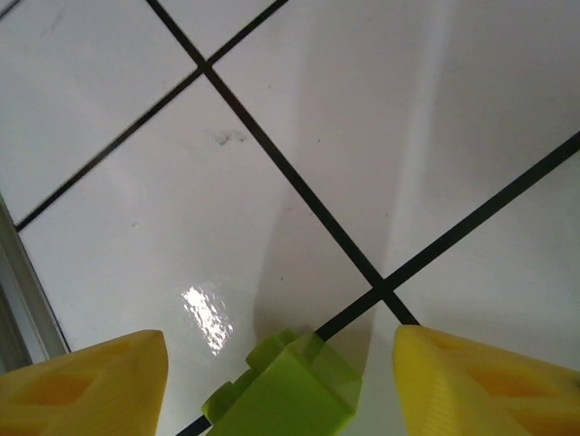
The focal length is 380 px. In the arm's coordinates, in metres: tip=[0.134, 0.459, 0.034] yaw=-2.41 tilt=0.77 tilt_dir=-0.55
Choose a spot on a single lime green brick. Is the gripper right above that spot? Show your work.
Single lime green brick: pixel (289, 388)
Spot straight below the gripper: (277, 348)
Offset right in the image ≈ 0.005 m
Offset up in the image ≈ -0.008 m
Image right, in the arm's axes = (cos(yaw), sin(yaw)) = (cos(-2.41), sin(-2.41)) = (-0.744, -0.668)
Image up, in the arm's axes = (-sin(yaw), cos(yaw)) = (0.668, -0.744)
Move = offset right × image right + offset up × image up = 0.005 × (-0.744, -0.668) + (-0.008) × (0.668, -0.744) = (-0.009, 0.003) m
New position = tip + move = (0.134, 0.459) + (-0.009, 0.003) = (0.125, 0.462) m
Distance to move = √((-0.009)² + 0.003²) = 0.009 m
Lined up (within 0.02 m)? 0.009 < 0.02, so yes
